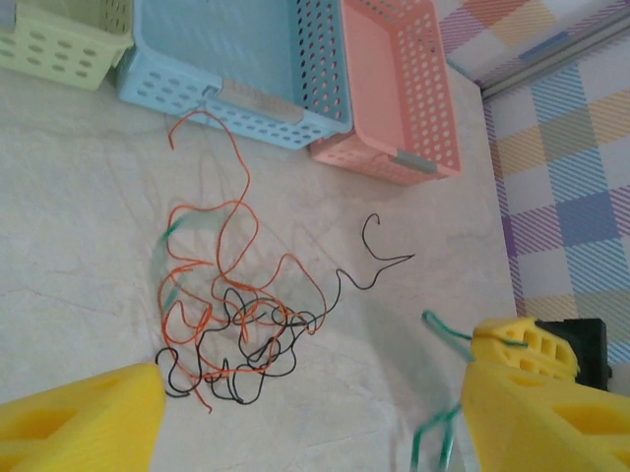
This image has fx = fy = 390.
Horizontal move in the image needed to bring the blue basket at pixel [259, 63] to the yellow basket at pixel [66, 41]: left.
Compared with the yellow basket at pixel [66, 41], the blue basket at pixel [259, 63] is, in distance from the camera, farther.
